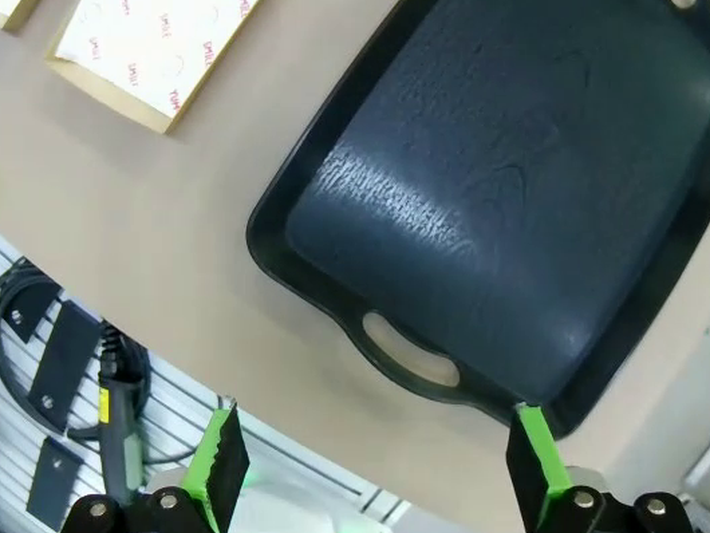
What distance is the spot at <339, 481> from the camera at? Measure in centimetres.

approximately 52.2 cm

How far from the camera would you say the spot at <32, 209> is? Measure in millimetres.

approximately 333 mm

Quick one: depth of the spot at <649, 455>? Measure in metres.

approximately 1.295 m

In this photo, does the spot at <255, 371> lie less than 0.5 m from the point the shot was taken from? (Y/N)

Y

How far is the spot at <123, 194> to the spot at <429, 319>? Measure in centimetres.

approximately 24.5 cm

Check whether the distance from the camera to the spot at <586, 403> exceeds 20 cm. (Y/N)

Y

